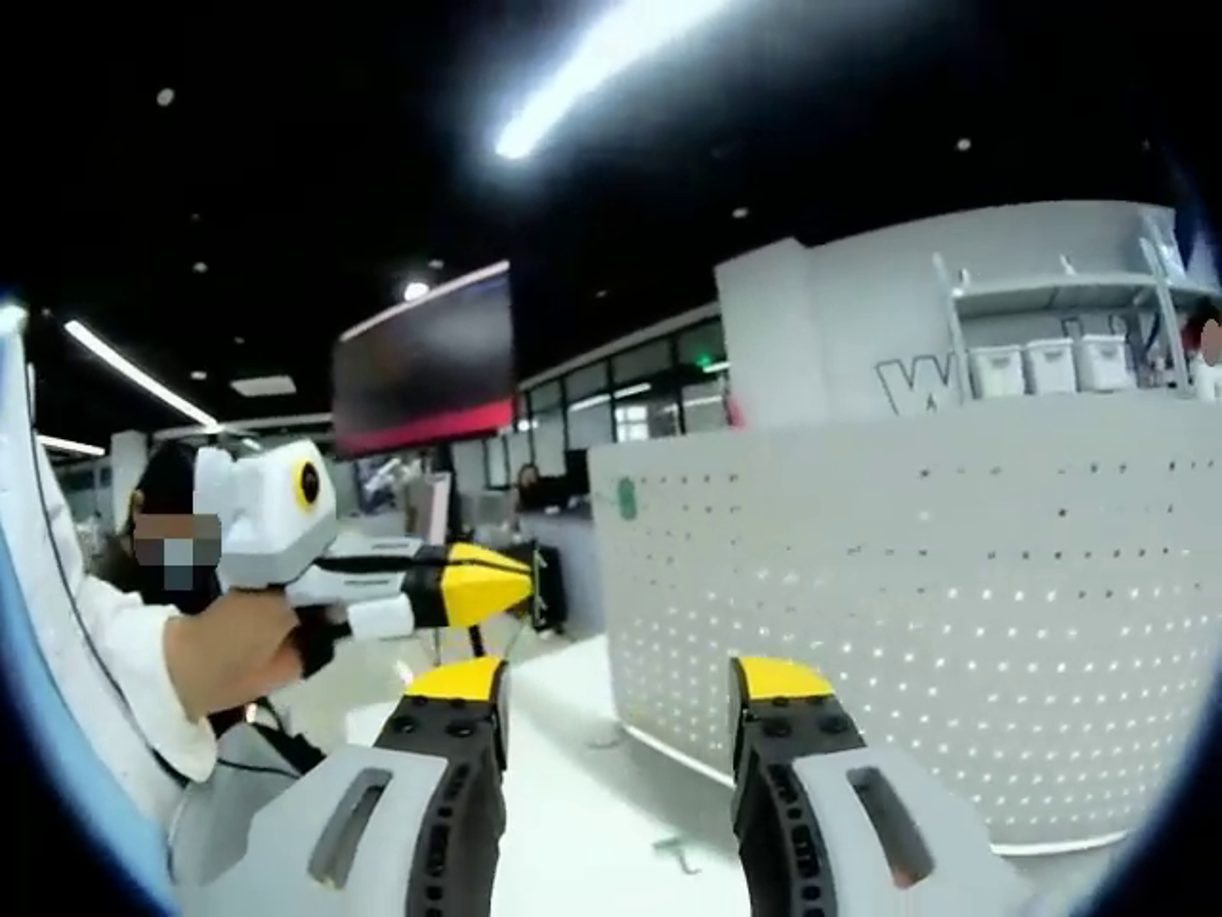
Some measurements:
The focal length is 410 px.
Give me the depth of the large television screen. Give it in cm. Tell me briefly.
Around 75.6 cm.
